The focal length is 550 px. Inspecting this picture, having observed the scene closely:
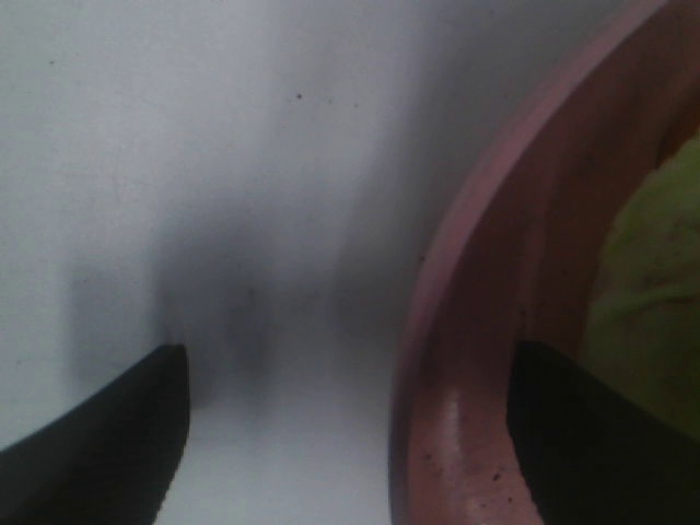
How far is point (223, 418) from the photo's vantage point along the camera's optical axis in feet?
0.423

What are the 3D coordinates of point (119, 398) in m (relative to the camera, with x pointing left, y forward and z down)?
(0.038, 0.091, 0.026)

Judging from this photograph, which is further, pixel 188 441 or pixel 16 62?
pixel 188 441

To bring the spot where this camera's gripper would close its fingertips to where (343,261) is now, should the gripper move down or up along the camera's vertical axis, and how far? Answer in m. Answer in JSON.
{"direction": "up", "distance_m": 0.027}

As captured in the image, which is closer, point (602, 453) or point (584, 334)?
point (602, 453)

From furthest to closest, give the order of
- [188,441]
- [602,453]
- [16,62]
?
[188,441]
[16,62]
[602,453]

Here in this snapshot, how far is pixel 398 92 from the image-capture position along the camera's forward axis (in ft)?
0.374

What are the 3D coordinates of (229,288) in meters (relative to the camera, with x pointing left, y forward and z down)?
(0.027, 0.121, 0.010)

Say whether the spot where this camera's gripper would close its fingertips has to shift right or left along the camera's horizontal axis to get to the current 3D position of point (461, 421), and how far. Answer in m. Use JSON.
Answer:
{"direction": "right", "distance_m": 0.024}

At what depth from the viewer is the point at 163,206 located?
0.115m

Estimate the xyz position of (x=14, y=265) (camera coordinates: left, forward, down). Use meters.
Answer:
(0.069, 0.114, 0.005)

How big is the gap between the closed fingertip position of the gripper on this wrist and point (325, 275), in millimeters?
24

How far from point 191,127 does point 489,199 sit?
0.200 feet

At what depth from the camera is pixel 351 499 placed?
139 mm

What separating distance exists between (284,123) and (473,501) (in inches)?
3.78

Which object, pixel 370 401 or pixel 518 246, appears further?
pixel 370 401

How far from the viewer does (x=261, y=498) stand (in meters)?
0.136

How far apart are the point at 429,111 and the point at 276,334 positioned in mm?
60

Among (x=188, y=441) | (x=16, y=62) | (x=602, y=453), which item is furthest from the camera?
(x=188, y=441)

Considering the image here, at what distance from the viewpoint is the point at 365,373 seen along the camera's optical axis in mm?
130

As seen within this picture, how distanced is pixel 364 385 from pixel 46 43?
0.322 ft

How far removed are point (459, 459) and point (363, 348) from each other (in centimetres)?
3.2

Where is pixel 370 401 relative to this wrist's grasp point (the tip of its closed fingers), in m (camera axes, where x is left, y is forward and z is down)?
(-0.005, 0.012, 0.008)

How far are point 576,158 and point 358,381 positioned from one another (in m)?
0.069

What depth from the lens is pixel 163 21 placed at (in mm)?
106

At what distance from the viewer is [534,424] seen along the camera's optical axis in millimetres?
108

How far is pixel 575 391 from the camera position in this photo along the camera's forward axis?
0.310 ft
